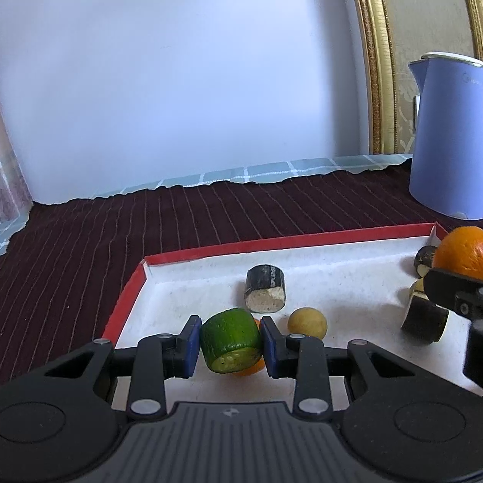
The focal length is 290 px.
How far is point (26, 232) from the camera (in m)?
0.497
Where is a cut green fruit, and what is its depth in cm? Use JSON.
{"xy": [229, 336], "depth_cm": 12.7}
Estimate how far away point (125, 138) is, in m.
0.802
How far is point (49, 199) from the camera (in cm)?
95.1
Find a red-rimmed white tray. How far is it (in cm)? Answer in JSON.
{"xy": [357, 276], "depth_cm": 25.6}
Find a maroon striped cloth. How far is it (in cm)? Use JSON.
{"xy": [49, 295], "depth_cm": 30.8}
